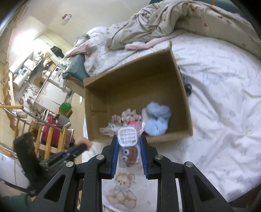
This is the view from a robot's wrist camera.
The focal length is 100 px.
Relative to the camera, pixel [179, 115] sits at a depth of 25cm.
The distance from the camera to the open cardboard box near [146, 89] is 31cm.
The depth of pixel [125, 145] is 10cm.
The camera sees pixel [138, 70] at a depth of 26cm.
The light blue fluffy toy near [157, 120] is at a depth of 24cm.
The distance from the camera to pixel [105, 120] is 37cm.
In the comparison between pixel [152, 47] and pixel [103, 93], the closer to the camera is pixel [103, 93].
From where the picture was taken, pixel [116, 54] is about 70cm away.
